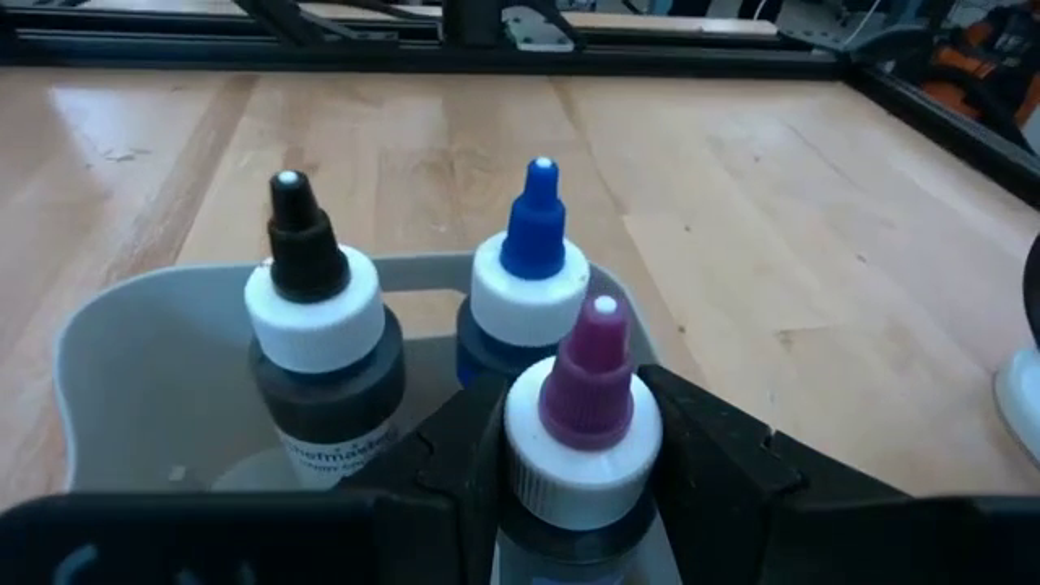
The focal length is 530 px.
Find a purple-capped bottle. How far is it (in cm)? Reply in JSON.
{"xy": [582, 416], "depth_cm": 7.9}
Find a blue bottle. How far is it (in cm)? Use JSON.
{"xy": [522, 306], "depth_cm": 11.4}
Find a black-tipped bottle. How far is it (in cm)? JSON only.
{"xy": [327, 350], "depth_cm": 10.9}
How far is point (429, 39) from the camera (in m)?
0.46
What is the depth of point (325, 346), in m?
0.11
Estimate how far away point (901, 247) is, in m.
0.31
